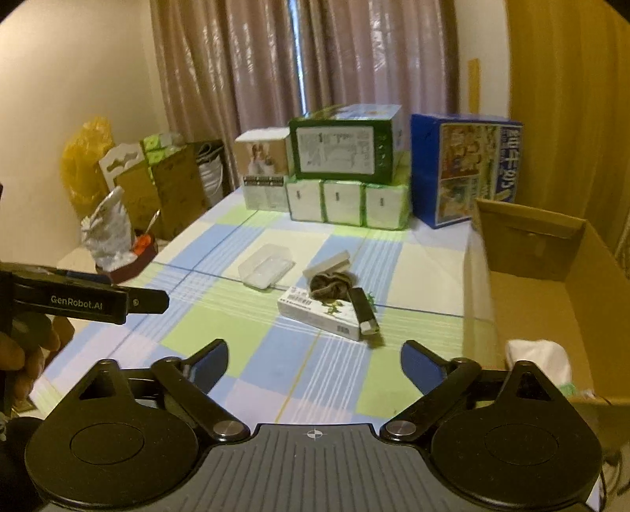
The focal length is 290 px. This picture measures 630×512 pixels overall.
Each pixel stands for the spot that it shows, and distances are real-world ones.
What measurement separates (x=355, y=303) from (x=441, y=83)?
4.414 feet

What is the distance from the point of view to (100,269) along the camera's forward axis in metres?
1.02

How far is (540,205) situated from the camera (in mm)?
625

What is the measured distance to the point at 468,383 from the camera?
0.07 meters

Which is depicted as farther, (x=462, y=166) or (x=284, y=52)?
(x=284, y=52)

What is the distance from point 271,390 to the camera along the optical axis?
1.066 feet

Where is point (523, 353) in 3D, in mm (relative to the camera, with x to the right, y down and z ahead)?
(238, 91, 265)

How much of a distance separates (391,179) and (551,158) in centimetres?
48.8

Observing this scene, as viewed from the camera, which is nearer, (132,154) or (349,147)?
(349,147)

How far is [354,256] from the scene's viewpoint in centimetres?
52.4

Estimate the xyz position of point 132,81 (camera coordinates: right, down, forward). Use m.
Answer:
(-1.217, -1.278, 1.380)

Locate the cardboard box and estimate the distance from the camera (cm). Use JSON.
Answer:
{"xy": [551, 284], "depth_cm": 39.5}

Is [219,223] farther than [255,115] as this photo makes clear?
No

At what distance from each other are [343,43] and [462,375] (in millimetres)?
1602

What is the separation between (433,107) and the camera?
48.79 inches

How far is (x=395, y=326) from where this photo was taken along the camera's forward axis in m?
0.39

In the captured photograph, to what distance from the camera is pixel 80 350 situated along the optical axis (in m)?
0.38

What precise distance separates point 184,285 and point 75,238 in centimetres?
146.1
